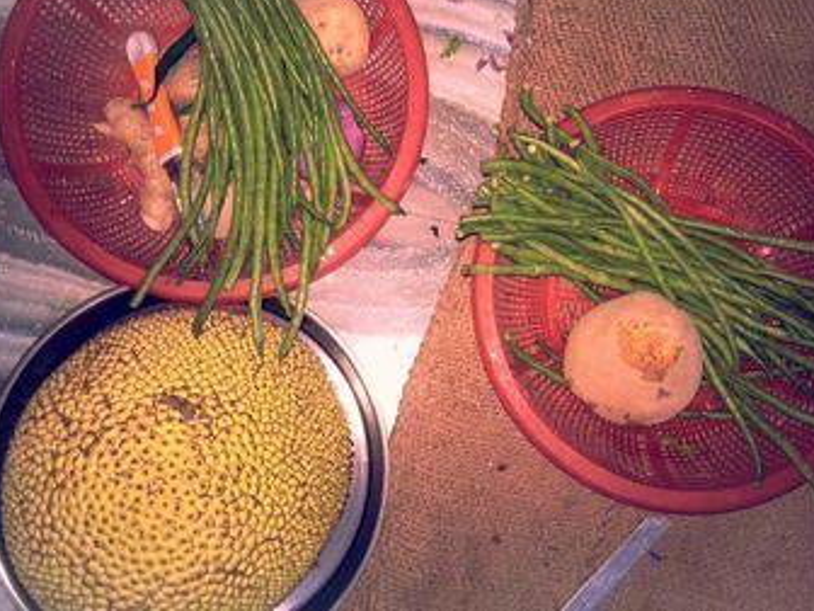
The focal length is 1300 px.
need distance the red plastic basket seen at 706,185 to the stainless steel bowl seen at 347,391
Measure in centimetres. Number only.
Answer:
30.5
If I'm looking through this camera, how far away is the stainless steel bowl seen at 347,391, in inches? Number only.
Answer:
34.9
